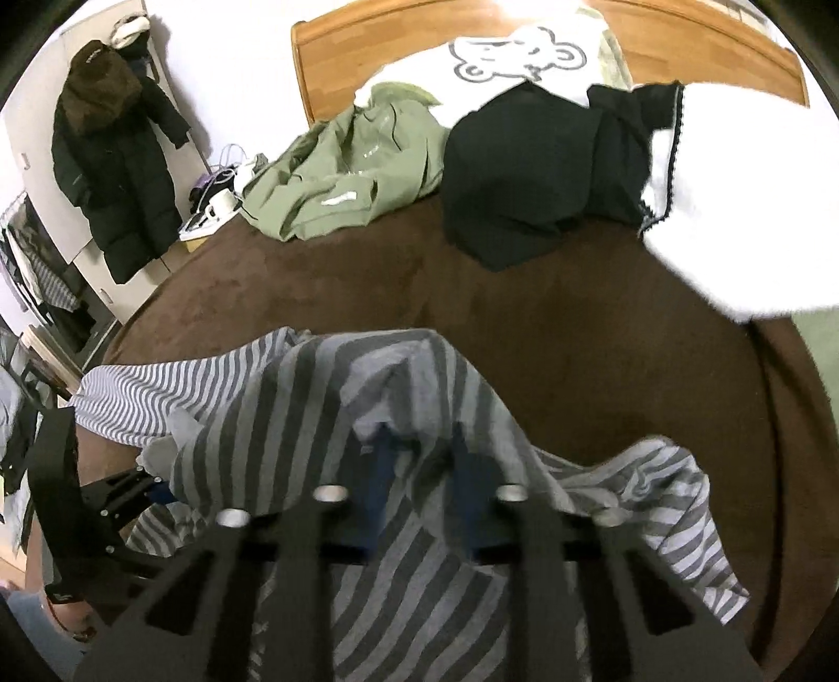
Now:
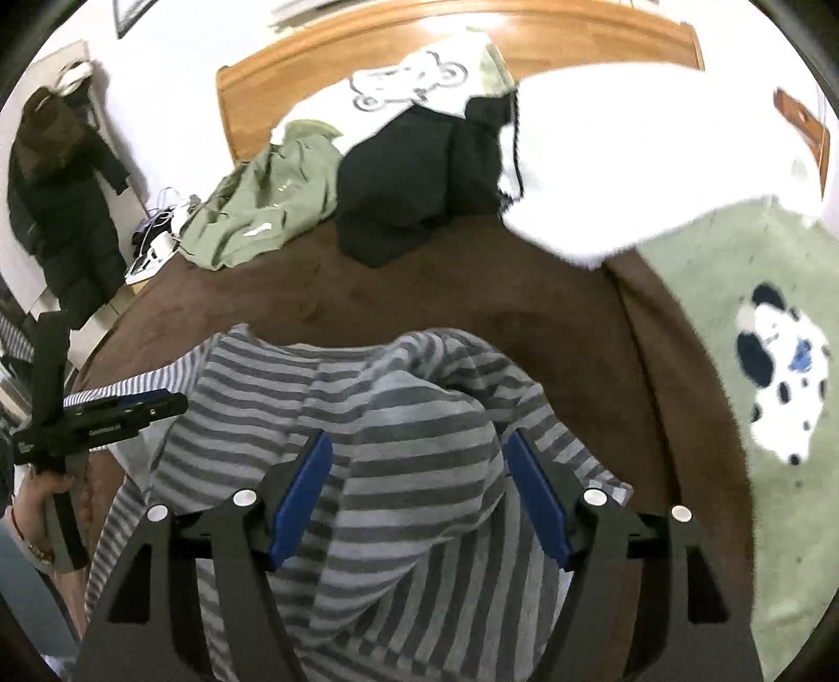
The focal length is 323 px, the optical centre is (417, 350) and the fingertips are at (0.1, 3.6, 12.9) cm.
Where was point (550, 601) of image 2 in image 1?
out of view
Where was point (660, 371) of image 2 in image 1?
[794, 470]
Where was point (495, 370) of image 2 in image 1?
[675, 462]
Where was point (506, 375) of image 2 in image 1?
[683, 466]
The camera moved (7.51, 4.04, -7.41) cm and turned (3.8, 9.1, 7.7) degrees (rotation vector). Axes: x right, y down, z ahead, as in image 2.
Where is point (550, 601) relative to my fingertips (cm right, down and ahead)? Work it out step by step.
Same point in image 1: out of view, so can't triangulate
Depth ≈ 11.9 cm
Right of the camera ≈ 6.9 cm
Down from the camera ≈ 13.1 cm
Offset = (right, down, depth) − fingertips = (6.9, 13.1, 11.9) − (0.1, 3.6, 12.9) = (6.8, 9.5, -1.0) cm
Would the fingertips close on that exact spot? no
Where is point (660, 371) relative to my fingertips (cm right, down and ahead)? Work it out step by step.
Same point in image 1: (794, 470)
Lens distortion: too large to triangulate
Depth ≈ 20.3 cm
Right of the camera ≈ 19.3 cm
Down from the camera ≈ 1.7 cm
Offset = (right, down, depth) − fingertips = (19.3, 1.7, 20.3) − (0.1, 3.6, 12.9) = (19.2, -1.9, 7.4) cm
Would the fingertips close on that exact spot? no
